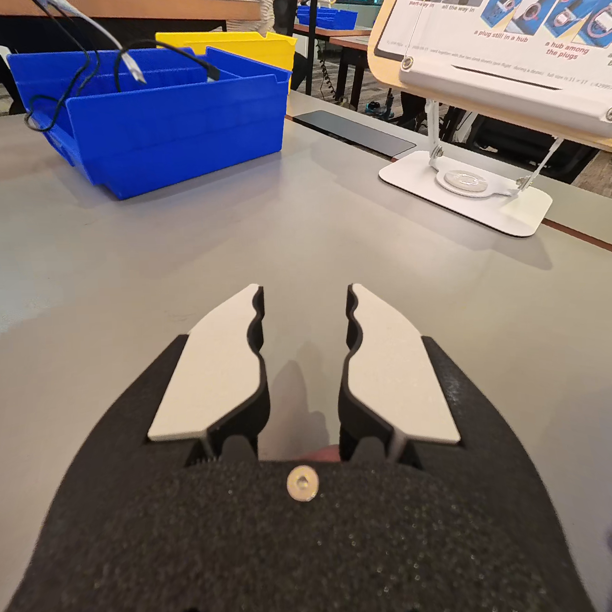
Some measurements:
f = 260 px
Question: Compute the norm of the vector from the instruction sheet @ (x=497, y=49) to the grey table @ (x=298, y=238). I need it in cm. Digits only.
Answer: 26.3

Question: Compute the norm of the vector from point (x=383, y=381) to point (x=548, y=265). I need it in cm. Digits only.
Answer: 33.5

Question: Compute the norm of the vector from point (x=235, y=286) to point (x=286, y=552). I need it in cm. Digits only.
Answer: 21.4

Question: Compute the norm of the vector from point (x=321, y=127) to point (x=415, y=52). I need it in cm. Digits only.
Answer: 26.7

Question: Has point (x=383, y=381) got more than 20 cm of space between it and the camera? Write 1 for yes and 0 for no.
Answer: 0

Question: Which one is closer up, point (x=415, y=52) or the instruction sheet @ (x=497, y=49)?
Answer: instruction sheet @ (x=497, y=49)

